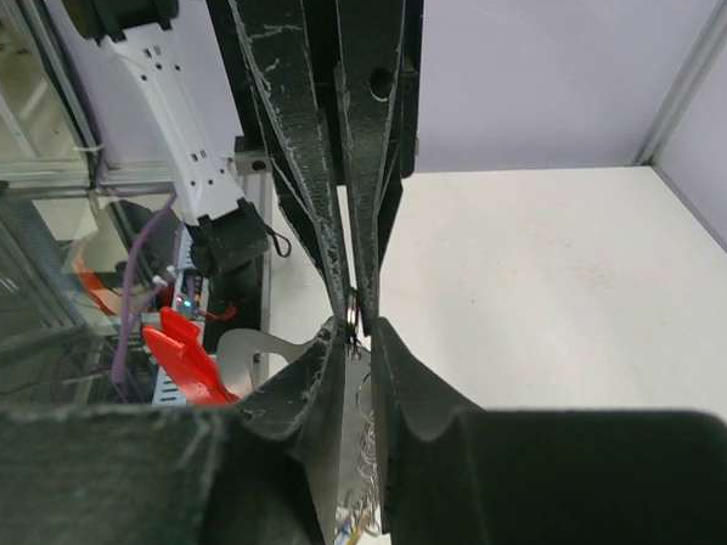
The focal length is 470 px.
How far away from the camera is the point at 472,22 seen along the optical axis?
2.341 ft

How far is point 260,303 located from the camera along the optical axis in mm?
617

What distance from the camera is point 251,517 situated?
0.05m

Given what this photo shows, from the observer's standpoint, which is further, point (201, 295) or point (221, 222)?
point (201, 295)

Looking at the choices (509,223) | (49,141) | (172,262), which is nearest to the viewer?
(172,262)

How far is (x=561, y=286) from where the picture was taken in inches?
26.34

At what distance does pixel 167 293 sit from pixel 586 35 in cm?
75.0

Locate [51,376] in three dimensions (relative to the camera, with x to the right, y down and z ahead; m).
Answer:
(-0.549, 0.183, 0.824)

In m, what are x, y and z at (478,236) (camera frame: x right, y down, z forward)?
(0.178, -0.056, 0.732)

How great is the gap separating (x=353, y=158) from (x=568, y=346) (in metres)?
0.54

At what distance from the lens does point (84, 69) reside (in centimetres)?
69.5

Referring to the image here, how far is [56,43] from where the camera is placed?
65.3 centimetres

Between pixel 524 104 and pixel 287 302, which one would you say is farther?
pixel 524 104

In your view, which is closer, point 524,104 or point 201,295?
point 201,295

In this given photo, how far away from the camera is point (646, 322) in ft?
2.07

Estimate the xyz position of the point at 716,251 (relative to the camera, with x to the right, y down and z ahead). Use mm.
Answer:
(555, -33, 736)

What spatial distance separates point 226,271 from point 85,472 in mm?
534

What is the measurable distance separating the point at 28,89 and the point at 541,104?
7.709 feet

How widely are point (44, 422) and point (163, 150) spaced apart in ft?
1.67

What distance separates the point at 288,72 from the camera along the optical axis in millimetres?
142

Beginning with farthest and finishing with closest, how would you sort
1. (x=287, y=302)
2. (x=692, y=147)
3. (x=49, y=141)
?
(x=49, y=141), (x=692, y=147), (x=287, y=302)

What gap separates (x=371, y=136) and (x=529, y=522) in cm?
13.2

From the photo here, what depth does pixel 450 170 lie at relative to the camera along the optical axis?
36.17 inches
